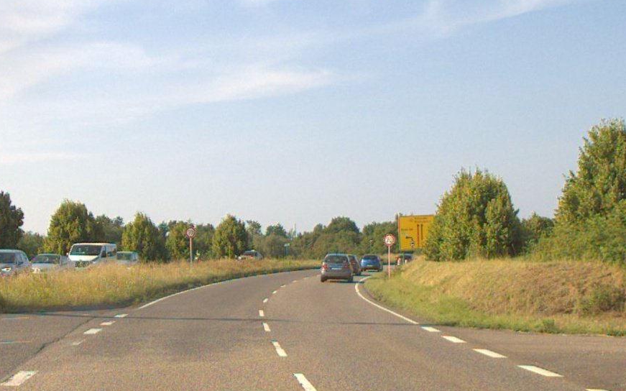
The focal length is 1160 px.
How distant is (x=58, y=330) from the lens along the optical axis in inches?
889

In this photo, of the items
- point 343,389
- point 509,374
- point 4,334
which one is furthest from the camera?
point 4,334

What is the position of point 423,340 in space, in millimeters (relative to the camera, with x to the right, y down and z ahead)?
(2112, 2641, 22429)

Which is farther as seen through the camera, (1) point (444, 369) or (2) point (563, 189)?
(2) point (563, 189)

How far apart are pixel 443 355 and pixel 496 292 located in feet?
49.1

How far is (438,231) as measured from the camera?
77256 millimetres

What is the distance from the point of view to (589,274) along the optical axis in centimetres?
3263

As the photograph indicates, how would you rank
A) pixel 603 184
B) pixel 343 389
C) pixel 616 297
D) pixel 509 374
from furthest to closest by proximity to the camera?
pixel 603 184, pixel 616 297, pixel 509 374, pixel 343 389

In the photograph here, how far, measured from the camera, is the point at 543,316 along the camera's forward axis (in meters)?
30.4

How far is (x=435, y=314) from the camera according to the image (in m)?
30.0

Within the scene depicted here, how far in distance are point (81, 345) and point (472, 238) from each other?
1729 inches

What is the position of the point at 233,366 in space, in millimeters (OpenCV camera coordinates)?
(-1100, 2264, 15971)

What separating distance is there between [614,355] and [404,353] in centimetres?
341

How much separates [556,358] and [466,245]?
43306 millimetres

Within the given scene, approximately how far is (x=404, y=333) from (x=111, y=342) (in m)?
7.01

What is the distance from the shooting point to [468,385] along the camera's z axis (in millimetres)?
14420

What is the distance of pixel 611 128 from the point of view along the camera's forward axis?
47.1m

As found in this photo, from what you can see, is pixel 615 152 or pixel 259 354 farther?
pixel 615 152

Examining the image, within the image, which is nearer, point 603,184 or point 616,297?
point 616,297

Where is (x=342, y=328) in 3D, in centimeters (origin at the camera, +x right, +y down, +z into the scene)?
(64, 277, 2548)

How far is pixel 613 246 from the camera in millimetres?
33083

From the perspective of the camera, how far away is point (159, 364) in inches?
633

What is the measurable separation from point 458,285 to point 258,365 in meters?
23.4
